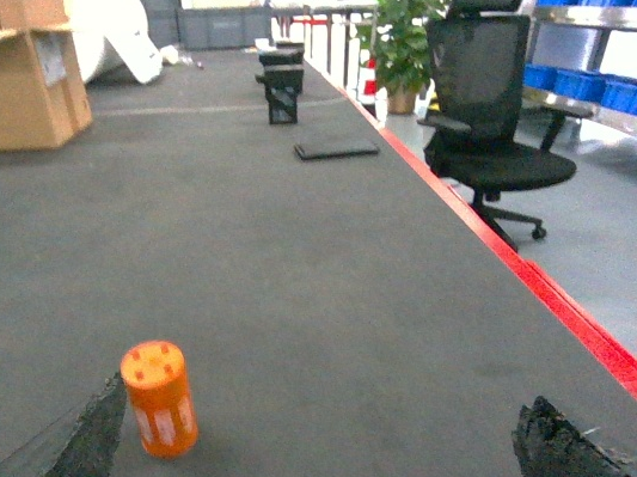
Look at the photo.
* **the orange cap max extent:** 9.2 centimeters.
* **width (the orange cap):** 4.1 centimeters.
